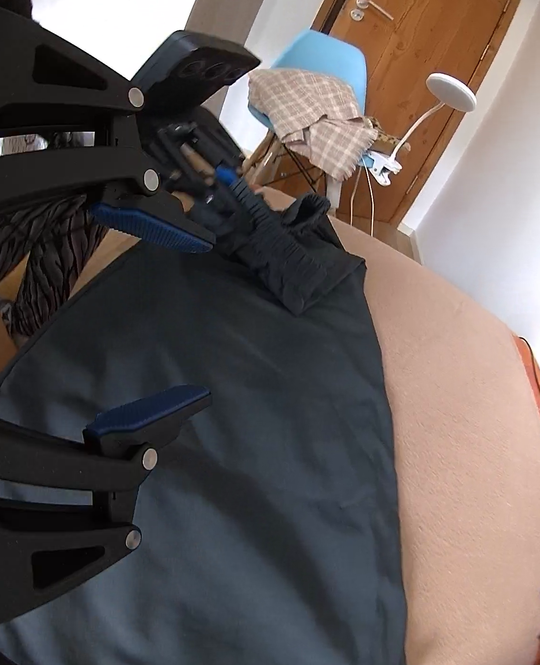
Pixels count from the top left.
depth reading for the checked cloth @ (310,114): 534 mm
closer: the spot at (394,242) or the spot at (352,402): the spot at (352,402)
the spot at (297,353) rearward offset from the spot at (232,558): 95 mm
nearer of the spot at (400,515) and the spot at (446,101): the spot at (400,515)
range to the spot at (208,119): 208 mm
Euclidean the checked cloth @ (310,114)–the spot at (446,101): 313 mm
